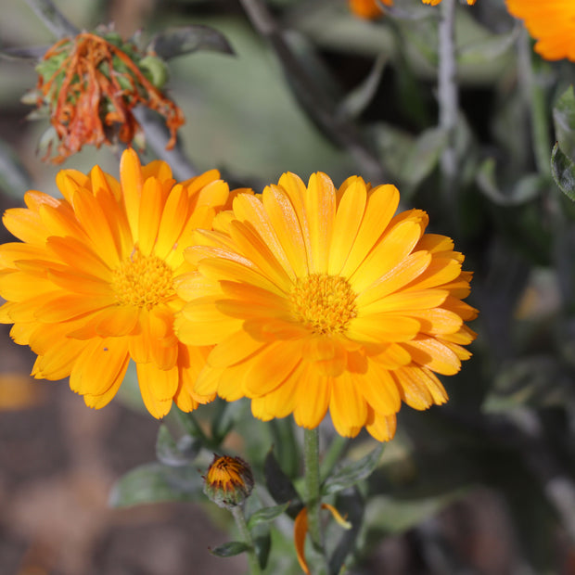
Question: check: width of the wilted dried flower @ (x=100, y=91) < 1 cm? (yes/no)
Answer: no

Question: Tell me how far into the scene the green stem @ (x=535, y=106) sits, measured from the camera. Use cm. Digits only.
Answer: 29

Question: For this photo, is the flower center @ (x=324, y=303) or the green leaf @ (x=157, y=485) closer to the camera?
Answer: flower center

Question: Can you estimate how far the wilted dried flower @ (x=100, y=91) is from the flower center @ (x=324, y=303) (cm)? Digits only.
Answer: 7

